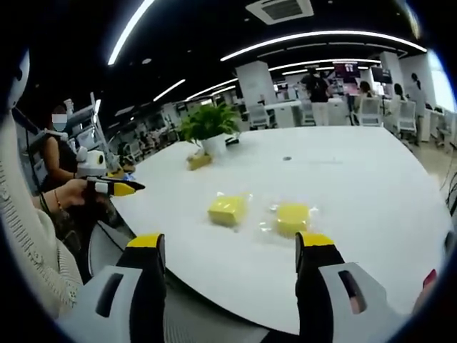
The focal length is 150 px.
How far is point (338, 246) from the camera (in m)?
0.216
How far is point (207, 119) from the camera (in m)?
0.795
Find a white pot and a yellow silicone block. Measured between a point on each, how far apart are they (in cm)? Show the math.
White pot: pixel (213, 146), depth ≈ 85.9 cm
Yellow silicone block: pixel (227, 210), depth ≈ 37.6 cm
Gap across the image ≈ 25.5 cm
Depth gap = 85.9 - 37.6 = 48.3 cm
Straight-line distance = √(gap across the image² + depth gap²) = √(25.5² + 48.3²) = 54.6 cm
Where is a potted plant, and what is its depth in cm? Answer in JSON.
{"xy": [207, 125], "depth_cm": 75.1}
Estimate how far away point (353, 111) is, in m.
1.927
